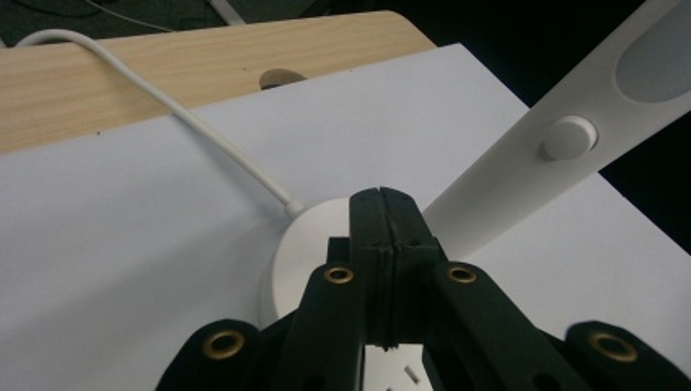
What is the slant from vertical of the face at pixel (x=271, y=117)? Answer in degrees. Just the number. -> 89
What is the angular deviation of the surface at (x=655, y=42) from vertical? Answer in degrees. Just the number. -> 3
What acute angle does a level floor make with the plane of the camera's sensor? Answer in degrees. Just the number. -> 42
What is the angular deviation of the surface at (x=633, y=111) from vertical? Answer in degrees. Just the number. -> 1
